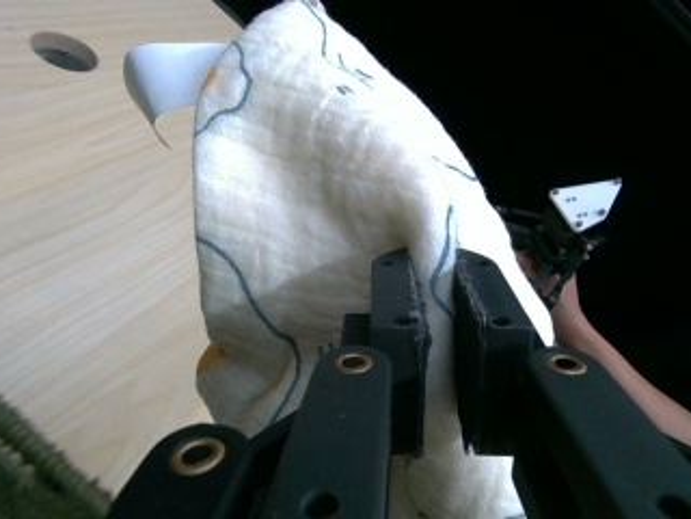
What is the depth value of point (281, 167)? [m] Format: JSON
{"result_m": 0.120}
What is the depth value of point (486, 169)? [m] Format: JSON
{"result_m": 1.207}
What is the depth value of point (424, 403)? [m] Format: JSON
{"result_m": 0.086}
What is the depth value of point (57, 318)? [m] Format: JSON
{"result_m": 0.308}
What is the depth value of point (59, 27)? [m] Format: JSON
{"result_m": 0.455}
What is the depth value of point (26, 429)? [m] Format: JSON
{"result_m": 0.267}
